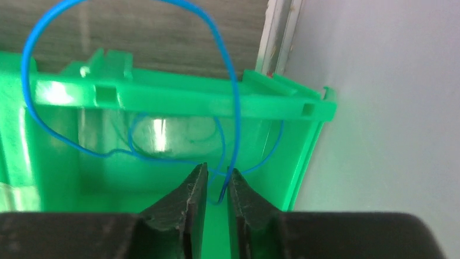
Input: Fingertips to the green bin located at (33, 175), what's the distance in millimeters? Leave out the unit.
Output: 87
